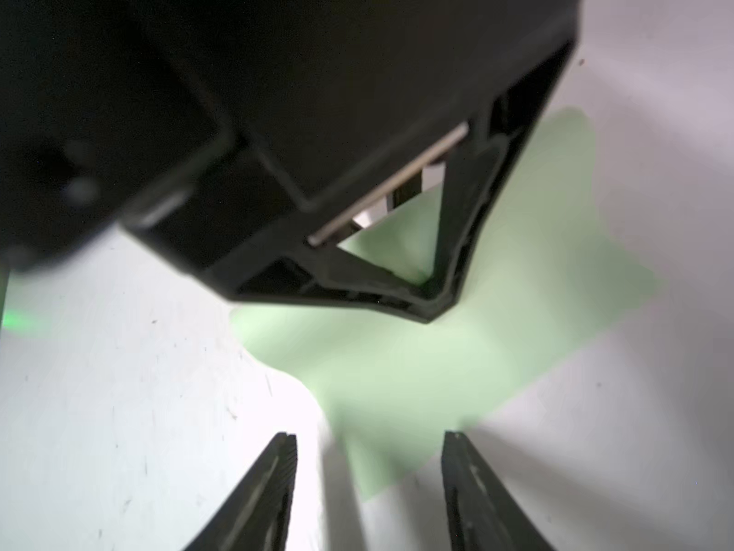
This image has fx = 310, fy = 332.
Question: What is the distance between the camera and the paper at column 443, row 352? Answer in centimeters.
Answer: 11.0 centimeters

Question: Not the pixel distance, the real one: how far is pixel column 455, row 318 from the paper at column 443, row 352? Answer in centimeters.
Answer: 1.3 centimeters

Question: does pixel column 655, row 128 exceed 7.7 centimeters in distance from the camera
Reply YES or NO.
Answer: YES

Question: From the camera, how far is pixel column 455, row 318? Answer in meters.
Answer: 0.113 meters

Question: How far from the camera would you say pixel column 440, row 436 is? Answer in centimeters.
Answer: 10.1 centimeters

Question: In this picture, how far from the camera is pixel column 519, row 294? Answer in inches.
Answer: 4.3 inches

